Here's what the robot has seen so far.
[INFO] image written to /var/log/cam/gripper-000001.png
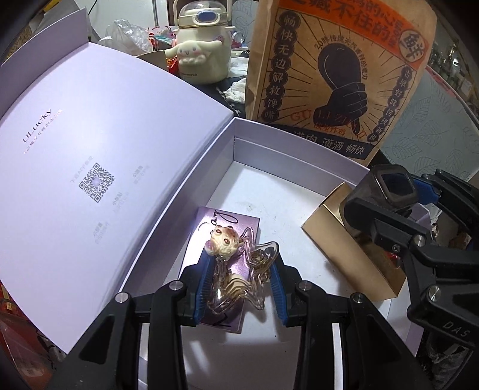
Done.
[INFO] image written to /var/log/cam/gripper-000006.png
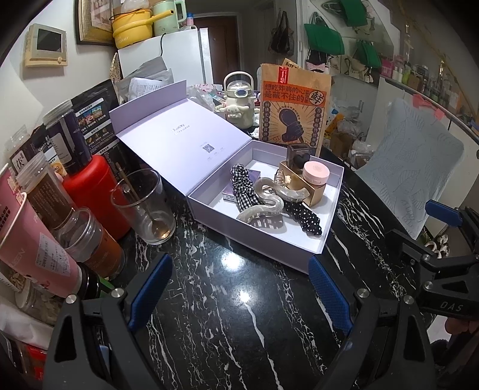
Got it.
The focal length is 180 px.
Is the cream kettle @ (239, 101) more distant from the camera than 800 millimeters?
No
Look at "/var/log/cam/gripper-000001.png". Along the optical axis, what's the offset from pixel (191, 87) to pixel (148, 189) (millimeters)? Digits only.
-33
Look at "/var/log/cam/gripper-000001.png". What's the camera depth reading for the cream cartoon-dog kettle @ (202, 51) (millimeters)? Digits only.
199
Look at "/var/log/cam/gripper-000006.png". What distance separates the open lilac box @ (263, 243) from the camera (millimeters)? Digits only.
256
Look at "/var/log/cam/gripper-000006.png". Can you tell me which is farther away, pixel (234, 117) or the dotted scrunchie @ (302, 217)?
pixel (234, 117)
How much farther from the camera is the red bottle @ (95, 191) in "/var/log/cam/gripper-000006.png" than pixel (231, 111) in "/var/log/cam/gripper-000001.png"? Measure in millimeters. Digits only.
86
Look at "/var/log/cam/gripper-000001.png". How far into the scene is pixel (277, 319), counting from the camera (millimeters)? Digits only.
121
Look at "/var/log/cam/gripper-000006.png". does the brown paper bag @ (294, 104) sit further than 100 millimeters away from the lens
Yes
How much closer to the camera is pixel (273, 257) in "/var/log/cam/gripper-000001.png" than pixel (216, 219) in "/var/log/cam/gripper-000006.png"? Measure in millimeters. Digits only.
182
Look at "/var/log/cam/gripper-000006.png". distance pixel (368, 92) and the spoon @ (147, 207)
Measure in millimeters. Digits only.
2356
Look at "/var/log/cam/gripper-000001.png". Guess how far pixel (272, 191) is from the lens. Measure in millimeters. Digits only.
175
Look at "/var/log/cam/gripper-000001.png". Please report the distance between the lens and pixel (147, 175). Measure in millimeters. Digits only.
100
